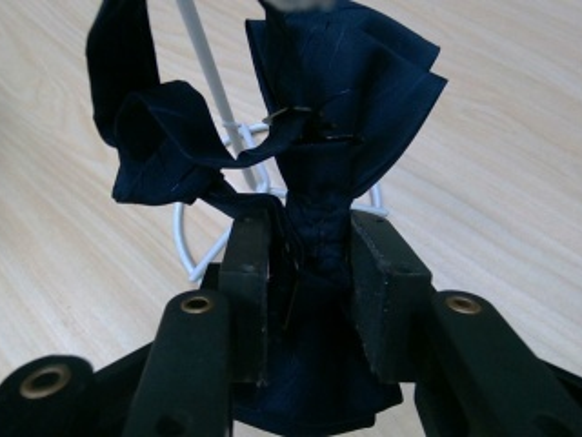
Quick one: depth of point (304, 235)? 3.8 in
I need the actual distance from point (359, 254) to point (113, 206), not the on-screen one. 9.2 in
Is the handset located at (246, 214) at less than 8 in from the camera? not in this picture
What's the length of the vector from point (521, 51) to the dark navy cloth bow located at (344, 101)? 10.5 in
